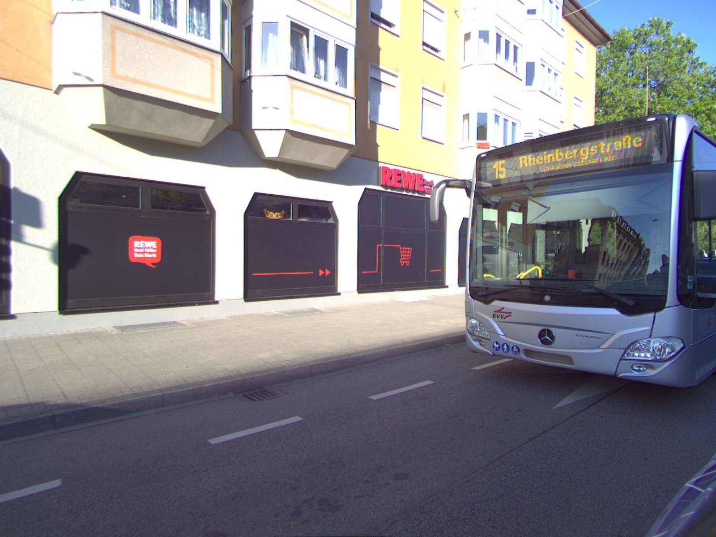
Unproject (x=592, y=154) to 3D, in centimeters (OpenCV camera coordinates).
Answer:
(258, -122, 498)

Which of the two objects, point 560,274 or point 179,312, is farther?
point 179,312

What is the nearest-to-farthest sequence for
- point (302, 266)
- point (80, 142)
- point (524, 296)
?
point (524, 296) → point (80, 142) → point (302, 266)

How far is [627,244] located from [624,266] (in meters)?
1.28

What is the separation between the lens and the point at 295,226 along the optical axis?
36.8 feet

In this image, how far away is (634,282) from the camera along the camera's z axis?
460 cm

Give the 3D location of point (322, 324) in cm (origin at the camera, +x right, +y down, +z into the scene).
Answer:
(-73, 108, 893)

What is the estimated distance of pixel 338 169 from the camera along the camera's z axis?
12.1m

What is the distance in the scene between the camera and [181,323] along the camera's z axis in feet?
28.2

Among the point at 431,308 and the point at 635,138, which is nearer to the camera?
the point at 635,138

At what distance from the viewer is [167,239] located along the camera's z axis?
896 cm

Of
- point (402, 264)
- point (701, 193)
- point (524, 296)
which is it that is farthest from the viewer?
point (402, 264)

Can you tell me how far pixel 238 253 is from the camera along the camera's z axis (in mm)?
10039

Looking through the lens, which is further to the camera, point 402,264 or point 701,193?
point 402,264

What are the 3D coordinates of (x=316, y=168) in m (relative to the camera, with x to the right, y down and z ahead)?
(-1.08, -2.51, 11.53)

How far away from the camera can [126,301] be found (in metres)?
8.45

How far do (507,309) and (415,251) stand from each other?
925 cm

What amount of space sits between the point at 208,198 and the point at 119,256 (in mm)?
2155

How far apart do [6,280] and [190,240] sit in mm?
3229

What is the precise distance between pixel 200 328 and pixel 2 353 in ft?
9.66

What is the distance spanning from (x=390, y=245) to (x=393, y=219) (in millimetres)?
792

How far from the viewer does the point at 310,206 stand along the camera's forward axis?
1284 cm

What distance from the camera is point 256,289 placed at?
10.5 meters
